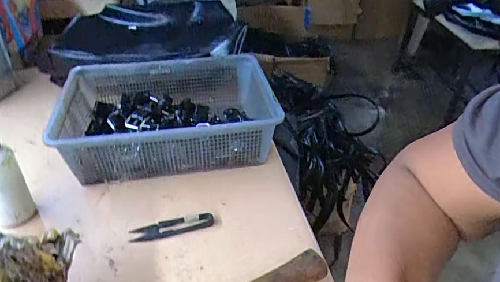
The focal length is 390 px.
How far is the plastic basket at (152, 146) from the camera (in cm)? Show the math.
Edge pixels: (44, 131), (283, 113)
Real span ≈ 37.6 cm
Span in the image = √((283 − 44)² + (131 − 113)²) = 240 px
Distance = focal length × real span / span in the image = 390 × 37.6 / 240 = 61.1 cm
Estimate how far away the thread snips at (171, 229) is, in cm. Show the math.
Edge pixels: (128, 240), (214, 221)
Real span ≈ 10.6 cm
Span in the image = √((214 − 128)² + (240 − 221)²) = 88 px
Distance = focal length × real span / span in the image = 390 × 10.6 / 88 = 47.0 cm
